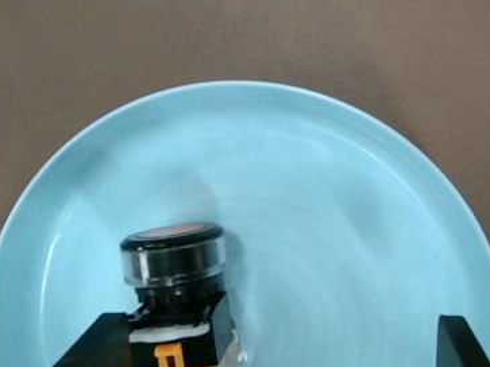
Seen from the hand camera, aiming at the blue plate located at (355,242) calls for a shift up.
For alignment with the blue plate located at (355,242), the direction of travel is right.
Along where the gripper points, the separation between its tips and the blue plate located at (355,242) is 3 cm.
